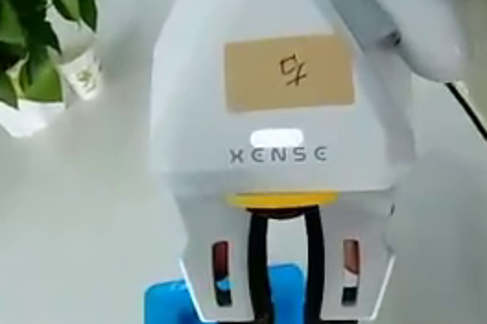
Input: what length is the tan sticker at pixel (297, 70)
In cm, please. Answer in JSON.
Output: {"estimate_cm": 2.5}
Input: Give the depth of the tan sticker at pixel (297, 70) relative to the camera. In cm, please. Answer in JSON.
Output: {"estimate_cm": 7.3}
